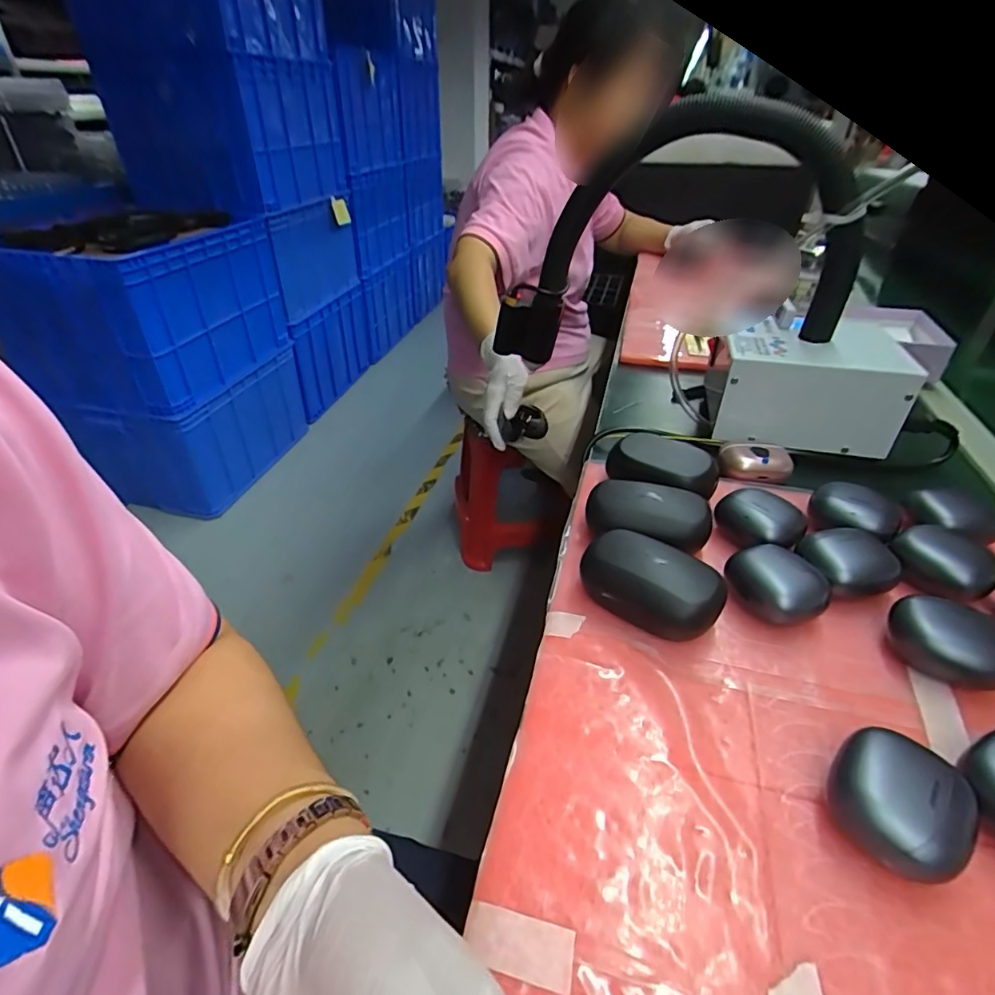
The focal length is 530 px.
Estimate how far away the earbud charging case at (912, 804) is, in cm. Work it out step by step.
Endpoints: (833, 759), (973, 852)
Physical size ≈ 7.4 cm
Size in the image = √((973 − 833)² + (852 − 759)²) = 168 px
Depth = focal length × physical size ÷ size in the image = 530 × 7.4 ÷ 168 = 23.3 cm
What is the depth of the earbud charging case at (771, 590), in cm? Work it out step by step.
Endpoints: (728, 583), (829, 584)
Physical size ≈ 6.4 cm
Size in the image = √((829 − 728)² + (584 − 583)²) = 101 px
Depth = focal length × physical size ÷ size in the image = 530 × 6.4 ÷ 101 = 33.6 cm
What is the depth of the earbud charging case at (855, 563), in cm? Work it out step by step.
Endpoints: (796, 553), (894, 554)
Physical size ≈ 6.5 cm
Size in the image = √((894 − 796)² + (554 − 553)²) = 98 px
Depth = focal length × physical size ÷ size in the image = 530 × 6.5 ÷ 98 = 35.2 cm
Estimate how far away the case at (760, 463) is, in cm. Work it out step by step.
Endpoints: (717, 459), (794, 466)
Physical size ≈ 6.7 cm
Size in the image = √((794 − 717)² + (466 − 459)²) = 77 px
Depth = focal length × physical size ÷ size in the image = 530 × 6.7 ÷ 77 = 46.1 cm
